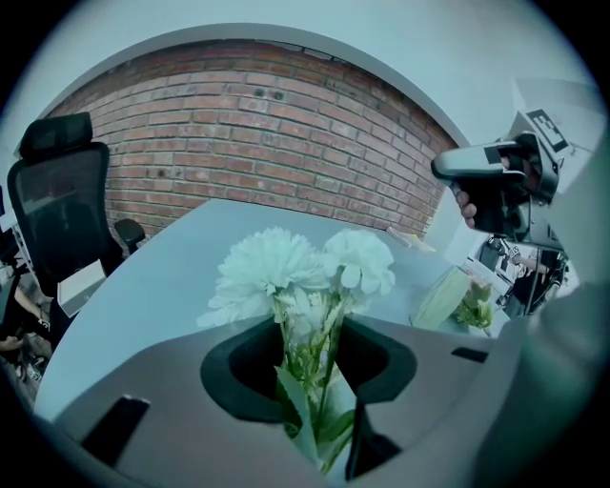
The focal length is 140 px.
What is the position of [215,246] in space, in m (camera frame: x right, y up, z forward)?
(-0.191, -0.009, 0.271)

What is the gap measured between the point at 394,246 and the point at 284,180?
21.07 inches

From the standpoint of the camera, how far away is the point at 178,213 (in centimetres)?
52.2

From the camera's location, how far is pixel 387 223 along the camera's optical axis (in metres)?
0.74

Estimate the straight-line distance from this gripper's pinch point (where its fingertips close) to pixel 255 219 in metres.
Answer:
0.39

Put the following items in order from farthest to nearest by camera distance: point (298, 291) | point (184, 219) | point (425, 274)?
point (425, 274)
point (184, 219)
point (298, 291)

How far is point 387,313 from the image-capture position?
224 mm

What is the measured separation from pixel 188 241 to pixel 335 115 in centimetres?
64.9

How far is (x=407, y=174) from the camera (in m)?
0.62

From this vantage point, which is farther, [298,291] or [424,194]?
[424,194]

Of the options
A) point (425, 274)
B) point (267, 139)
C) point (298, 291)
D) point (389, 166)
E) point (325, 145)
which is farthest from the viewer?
point (389, 166)

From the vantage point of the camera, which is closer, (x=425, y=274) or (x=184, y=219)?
(x=184, y=219)

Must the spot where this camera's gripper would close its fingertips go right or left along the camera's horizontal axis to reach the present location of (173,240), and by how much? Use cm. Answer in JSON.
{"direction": "left", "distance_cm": 29.3}

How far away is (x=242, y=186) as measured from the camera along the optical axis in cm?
53.5

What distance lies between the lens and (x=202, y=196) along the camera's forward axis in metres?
0.52

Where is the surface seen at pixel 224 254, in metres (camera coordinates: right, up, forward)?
(-0.161, -0.023, 0.258)

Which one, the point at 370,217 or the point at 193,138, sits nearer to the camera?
the point at 193,138

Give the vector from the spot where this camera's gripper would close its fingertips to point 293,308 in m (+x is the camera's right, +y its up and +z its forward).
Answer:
(-0.016, 0.015, -0.032)

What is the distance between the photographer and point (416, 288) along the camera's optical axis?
0.31 m

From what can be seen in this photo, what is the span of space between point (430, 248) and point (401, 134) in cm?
62.5

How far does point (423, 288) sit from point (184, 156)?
3.107ft

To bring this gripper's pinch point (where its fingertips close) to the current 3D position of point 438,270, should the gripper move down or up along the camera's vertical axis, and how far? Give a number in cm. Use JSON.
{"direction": "down", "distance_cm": 6.2}

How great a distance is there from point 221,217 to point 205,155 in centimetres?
30.8

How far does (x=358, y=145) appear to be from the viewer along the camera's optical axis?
526 mm

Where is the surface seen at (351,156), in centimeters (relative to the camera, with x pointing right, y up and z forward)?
(18.7, 36.4, 54.7)

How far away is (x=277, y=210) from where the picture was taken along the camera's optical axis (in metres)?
0.58

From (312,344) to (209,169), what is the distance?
0.66 m
